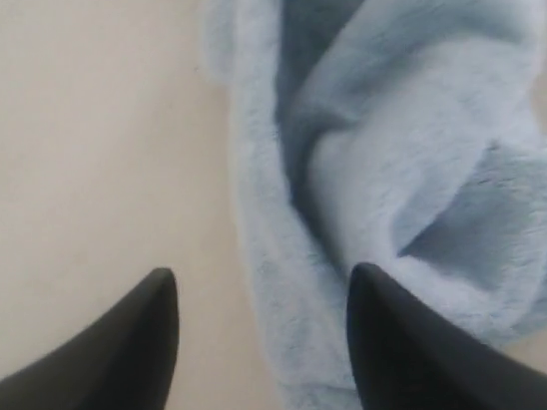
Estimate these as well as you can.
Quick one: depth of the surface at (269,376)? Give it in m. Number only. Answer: 0.235
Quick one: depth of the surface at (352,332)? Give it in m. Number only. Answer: 0.117
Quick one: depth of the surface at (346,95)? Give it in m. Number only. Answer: 0.210
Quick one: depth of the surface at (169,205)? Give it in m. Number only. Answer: 0.245
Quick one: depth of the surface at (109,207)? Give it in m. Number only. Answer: 0.257
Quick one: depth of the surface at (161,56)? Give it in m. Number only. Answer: 0.238
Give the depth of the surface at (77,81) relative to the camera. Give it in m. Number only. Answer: 0.253
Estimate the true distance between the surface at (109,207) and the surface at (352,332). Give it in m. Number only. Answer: 0.177
